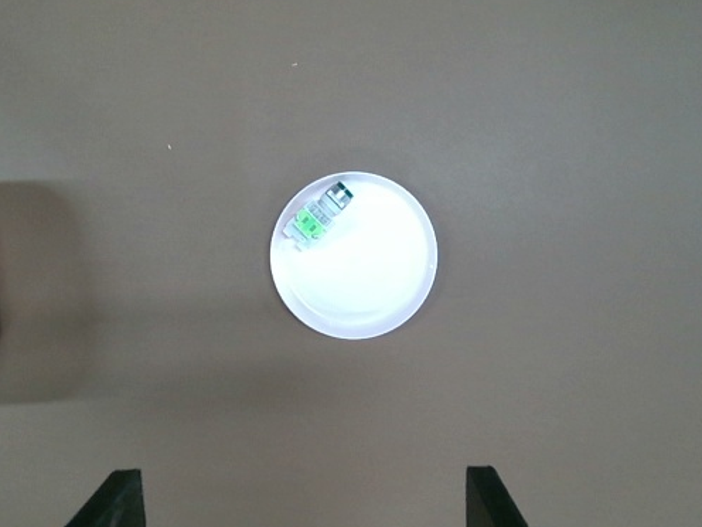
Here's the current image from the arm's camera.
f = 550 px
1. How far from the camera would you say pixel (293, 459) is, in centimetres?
From where the picture was taken, pixel (293, 459) is about 63.5 cm away.
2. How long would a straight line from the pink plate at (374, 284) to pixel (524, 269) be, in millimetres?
From the pink plate at (374, 284) to pixel (524, 269) it is 170 mm.
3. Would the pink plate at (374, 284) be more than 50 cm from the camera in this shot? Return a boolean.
true
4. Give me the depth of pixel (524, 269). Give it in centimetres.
Looking through the camera, pixel (524, 269) is about 62.2 cm away.
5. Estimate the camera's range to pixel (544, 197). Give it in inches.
In camera coordinates, pixel (544, 197) has a depth of 24.3 in.
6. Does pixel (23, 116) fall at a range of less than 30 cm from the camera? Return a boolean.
false
